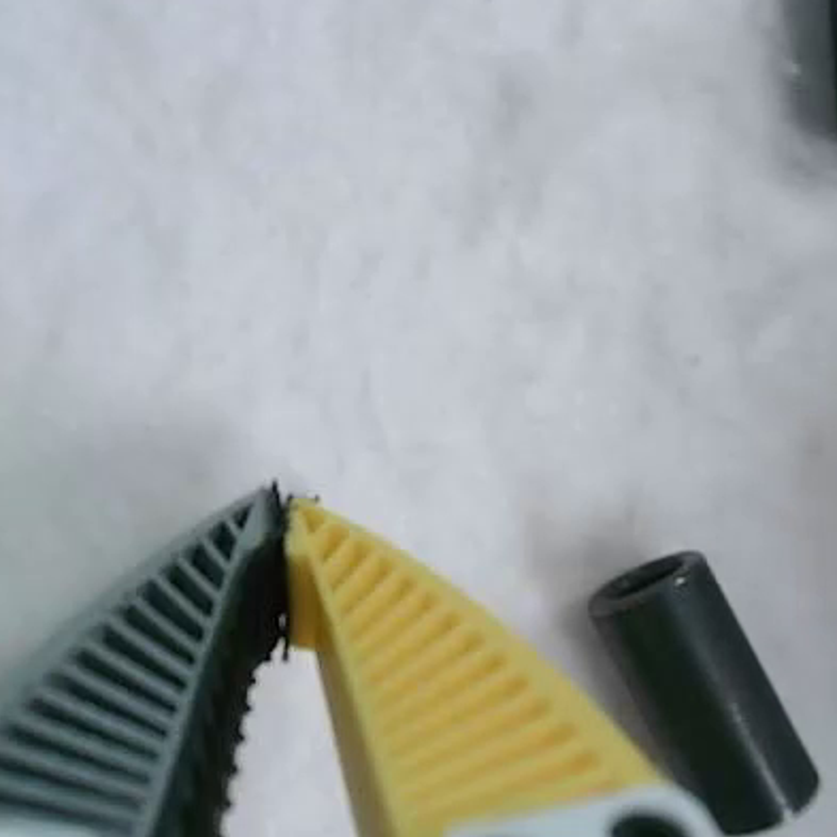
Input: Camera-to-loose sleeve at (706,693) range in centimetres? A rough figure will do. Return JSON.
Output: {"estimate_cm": 13}
